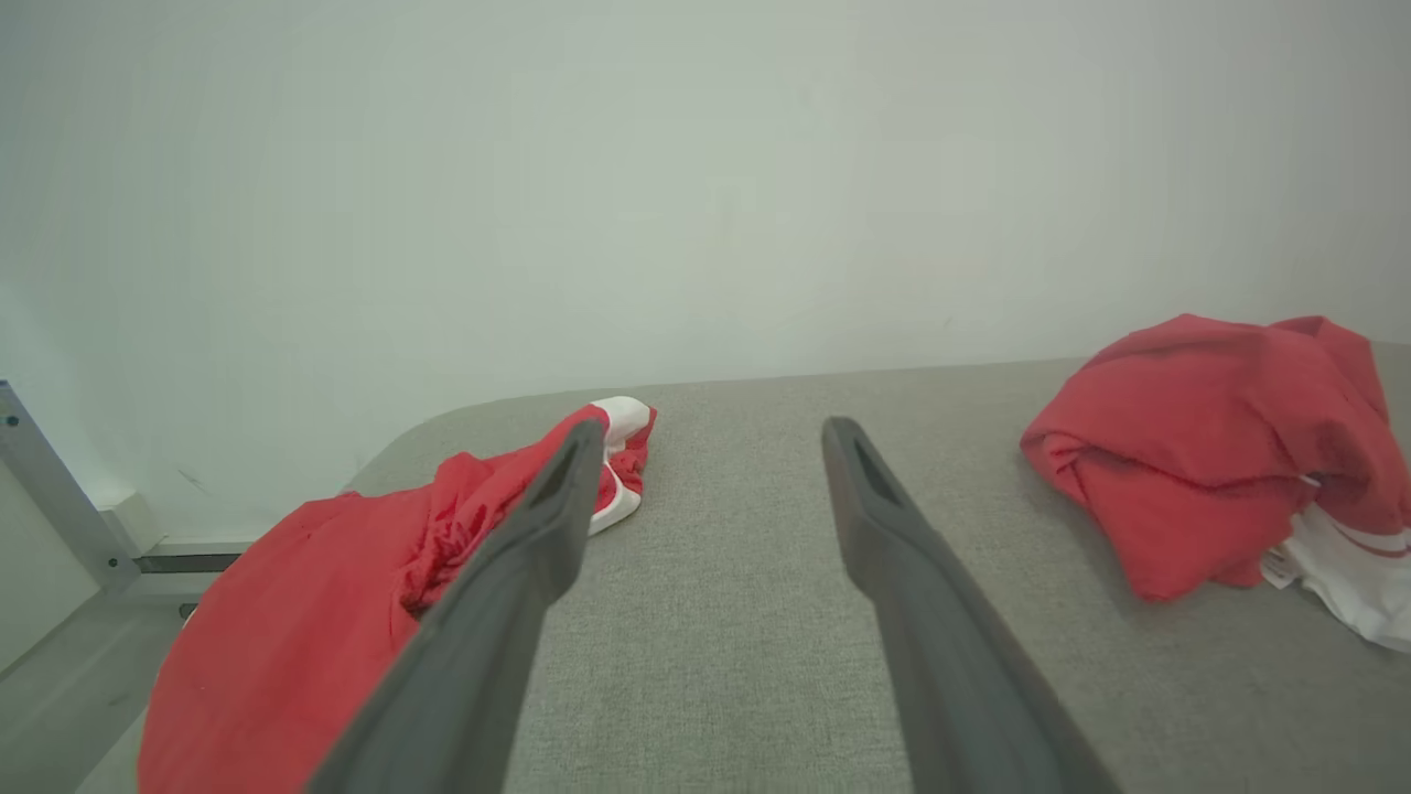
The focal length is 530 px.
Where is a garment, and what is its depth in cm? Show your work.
Location: (1217, 426)
Edges: (1169, 320), (1258, 581)
Size in pixels = √((1258 - 1169)² + (581 - 320)²) = 276 px
Real size ≈ 13.5 cm
Distance from the camera = focal length × real size / size in pixels = 530 × 13.5 / 276 = 25.9 cm
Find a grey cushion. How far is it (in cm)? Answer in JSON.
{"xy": [712, 687], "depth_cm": 22.7}
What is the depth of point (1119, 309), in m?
0.650
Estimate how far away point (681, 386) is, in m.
0.496
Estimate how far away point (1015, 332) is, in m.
0.662
